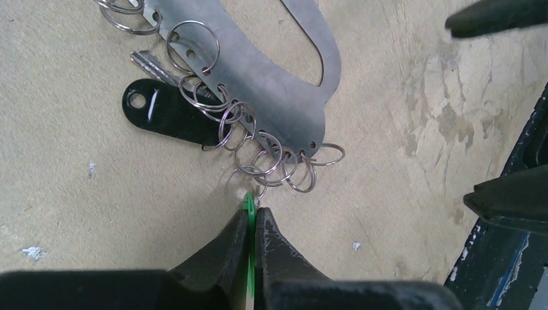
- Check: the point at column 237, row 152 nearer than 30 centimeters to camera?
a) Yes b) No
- a
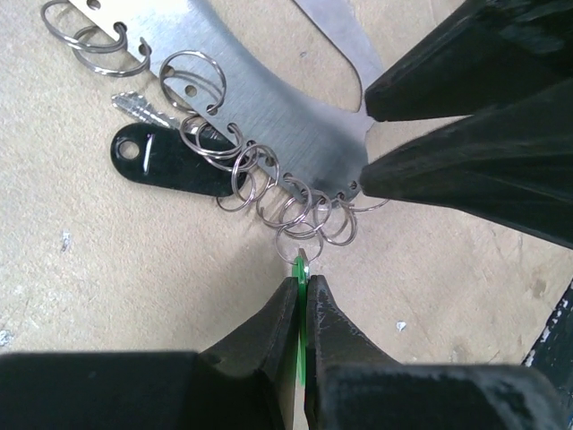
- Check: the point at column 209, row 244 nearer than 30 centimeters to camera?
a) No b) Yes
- b
